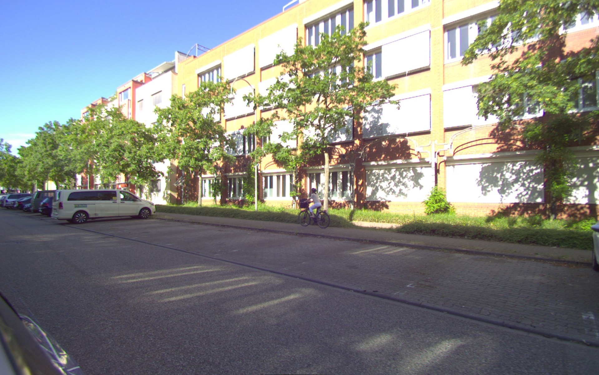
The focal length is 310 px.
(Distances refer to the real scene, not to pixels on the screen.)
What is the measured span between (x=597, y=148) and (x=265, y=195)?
19360mm

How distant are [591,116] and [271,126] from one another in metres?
12.9

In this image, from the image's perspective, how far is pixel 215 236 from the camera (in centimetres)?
1167

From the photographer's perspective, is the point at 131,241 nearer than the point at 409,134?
Yes

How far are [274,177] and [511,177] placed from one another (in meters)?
18.7

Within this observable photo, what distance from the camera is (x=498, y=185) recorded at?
14.7 metres

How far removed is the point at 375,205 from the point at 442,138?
5124 millimetres

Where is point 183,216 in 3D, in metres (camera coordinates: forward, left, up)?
(21.05, 7.50, -1.97)

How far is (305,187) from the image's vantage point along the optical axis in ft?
72.2

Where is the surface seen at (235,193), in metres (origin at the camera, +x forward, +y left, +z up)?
(30.71, 5.84, -0.70)

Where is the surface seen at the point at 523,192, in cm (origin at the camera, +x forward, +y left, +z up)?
(1404, -1033, -27)

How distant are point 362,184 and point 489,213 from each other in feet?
22.4

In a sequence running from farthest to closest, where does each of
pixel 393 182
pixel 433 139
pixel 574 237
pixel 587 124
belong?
pixel 393 182 → pixel 433 139 → pixel 587 124 → pixel 574 237

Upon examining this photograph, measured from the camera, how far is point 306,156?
20.9 metres

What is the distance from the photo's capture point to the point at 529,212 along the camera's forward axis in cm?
1371

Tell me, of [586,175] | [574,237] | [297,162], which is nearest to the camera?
[574,237]

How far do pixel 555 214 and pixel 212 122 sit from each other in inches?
806

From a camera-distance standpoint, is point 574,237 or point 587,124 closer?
point 574,237

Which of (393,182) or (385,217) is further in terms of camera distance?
(393,182)

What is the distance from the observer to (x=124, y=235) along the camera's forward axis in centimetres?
1231

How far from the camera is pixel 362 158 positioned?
1896 cm

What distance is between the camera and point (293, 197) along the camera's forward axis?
2121 cm

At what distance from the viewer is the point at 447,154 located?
1595 centimetres
